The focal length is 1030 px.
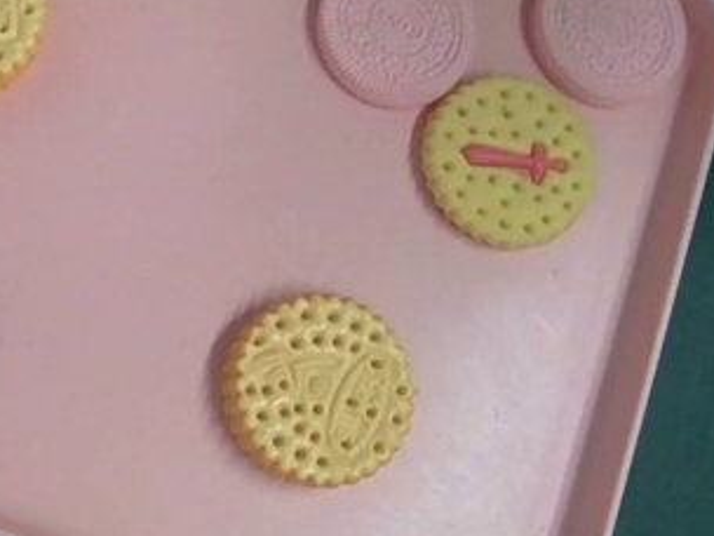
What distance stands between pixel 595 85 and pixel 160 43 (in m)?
0.121

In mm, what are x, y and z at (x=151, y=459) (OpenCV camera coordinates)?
(-51, 48, 249)

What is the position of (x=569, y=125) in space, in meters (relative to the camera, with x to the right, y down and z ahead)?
(0.056, -0.039, 0.300)

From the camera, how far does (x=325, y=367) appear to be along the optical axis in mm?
258

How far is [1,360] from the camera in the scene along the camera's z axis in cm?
24.1

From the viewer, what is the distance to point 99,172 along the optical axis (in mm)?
259

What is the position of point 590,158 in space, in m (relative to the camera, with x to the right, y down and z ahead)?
(0.061, -0.030, 0.300)

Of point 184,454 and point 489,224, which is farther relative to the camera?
point 489,224

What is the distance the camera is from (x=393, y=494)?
26.9 cm

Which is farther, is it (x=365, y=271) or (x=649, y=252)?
(x=649, y=252)

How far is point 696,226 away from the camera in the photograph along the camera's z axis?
12.49 inches

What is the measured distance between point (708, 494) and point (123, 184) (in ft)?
0.586

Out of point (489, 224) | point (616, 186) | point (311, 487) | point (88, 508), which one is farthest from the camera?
point (616, 186)

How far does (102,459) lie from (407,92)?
0.418 feet

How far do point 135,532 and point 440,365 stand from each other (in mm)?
91

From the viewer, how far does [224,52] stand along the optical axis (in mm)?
277

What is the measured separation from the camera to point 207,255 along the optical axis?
0.264 meters

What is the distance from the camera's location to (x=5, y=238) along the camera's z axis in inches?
9.72

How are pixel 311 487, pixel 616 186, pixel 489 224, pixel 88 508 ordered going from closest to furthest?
pixel 88 508
pixel 311 487
pixel 489 224
pixel 616 186

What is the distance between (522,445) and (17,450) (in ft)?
0.432

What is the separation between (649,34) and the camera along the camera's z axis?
1.034ft

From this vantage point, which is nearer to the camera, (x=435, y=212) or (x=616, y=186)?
(x=435, y=212)

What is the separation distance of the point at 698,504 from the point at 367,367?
10.3 centimetres
